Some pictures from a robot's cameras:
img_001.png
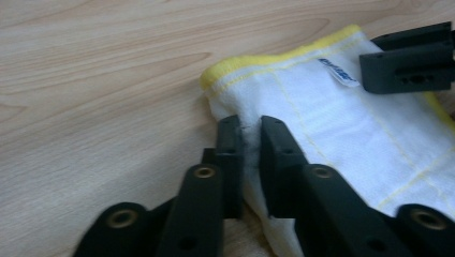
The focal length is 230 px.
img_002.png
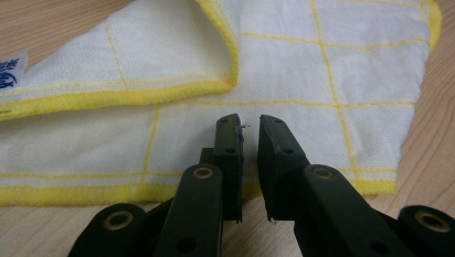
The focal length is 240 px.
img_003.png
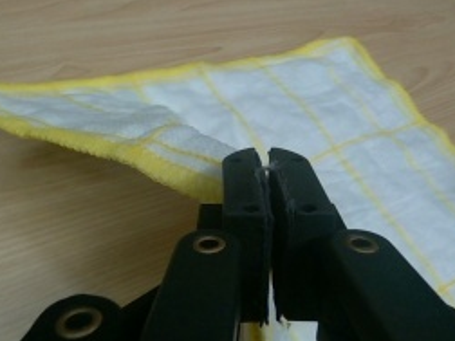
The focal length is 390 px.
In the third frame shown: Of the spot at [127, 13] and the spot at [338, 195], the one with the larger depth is the spot at [127, 13].
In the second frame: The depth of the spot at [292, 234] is 10.0 cm.
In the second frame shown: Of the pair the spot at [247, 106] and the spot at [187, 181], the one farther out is the spot at [247, 106].
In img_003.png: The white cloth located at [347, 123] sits 25.5 cm from the camera.
